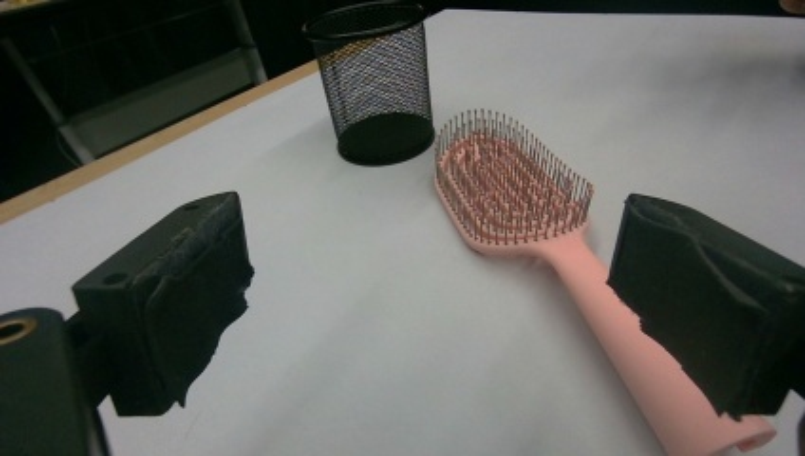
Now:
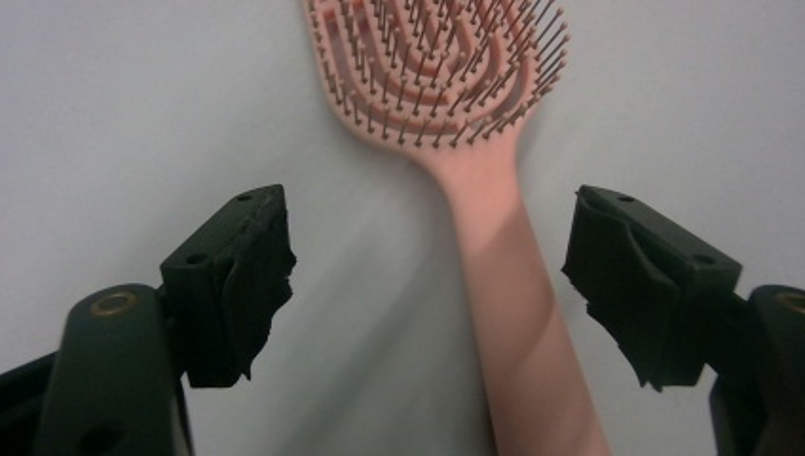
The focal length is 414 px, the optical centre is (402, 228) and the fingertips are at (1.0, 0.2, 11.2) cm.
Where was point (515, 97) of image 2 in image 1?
[575, 221]
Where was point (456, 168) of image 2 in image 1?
[551, 246]
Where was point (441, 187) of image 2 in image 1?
[546, 261]
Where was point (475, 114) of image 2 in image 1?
[554, 227]
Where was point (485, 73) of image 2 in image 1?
[553, 215]
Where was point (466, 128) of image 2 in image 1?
[550, 231]
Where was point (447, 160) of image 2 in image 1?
[544, 244]
